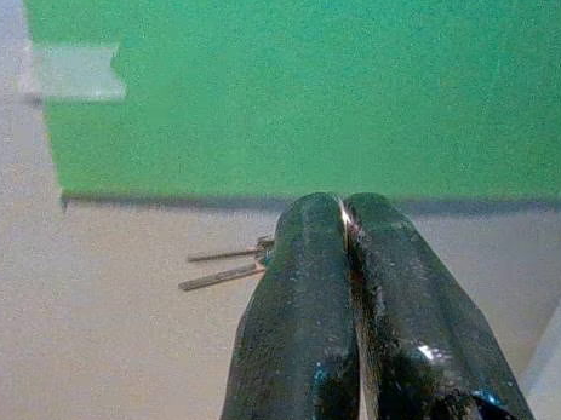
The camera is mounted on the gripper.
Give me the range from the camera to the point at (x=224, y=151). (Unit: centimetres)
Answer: roughly 45.0 cm
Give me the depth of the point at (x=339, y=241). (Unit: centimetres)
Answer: roughly 7.4 cm
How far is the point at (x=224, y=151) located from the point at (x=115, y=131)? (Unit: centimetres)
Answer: roughly 9.7 cm
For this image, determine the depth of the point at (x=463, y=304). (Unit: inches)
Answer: roughly 2.6 in
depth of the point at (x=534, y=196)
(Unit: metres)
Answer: roughly 0.503 m
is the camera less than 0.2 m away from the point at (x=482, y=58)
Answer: no
